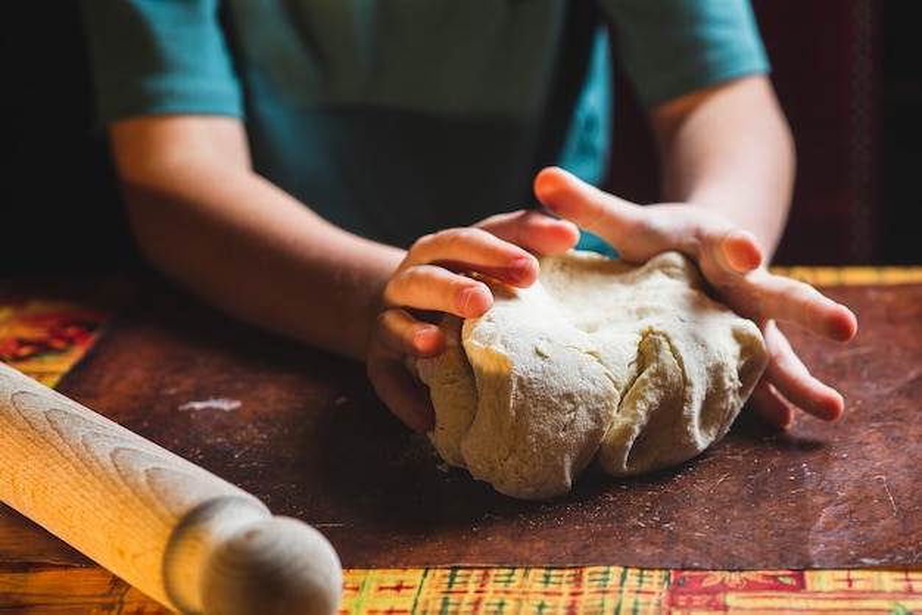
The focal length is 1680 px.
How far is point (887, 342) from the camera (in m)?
1.048
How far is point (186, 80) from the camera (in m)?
1.184
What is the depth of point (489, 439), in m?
0.873
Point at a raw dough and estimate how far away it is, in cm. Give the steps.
Location: (591, 375)
Edges: (438, 411), (759, 331)
Span in pixels = √((759 − 438)² + (411 − 331)²) = 331 px
Real span ≈ 17.5 cm
Depth = focal length × real span ÷ span in pixels = 1680 × 17.5 ÷ 331 = 88.8 cm
